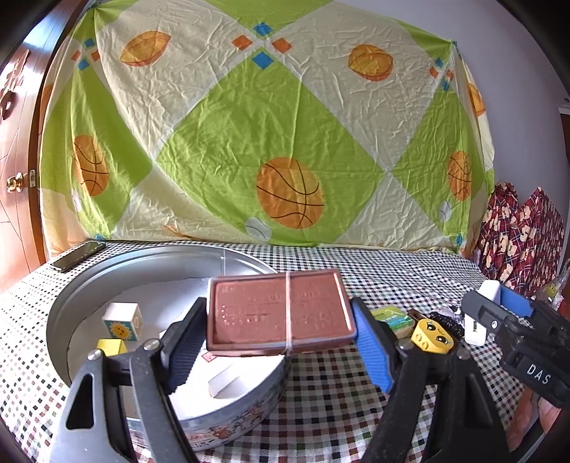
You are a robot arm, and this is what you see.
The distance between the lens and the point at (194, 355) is 0.083 m.
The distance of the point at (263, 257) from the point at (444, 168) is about 0.577 m.
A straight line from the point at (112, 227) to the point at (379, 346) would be 0.577 m long.
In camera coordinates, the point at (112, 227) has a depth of 0.422 m.
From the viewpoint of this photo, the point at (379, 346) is 0.070 m away.
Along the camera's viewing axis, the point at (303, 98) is 0.390 m out.
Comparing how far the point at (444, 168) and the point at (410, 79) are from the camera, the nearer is the point at (410, 79).
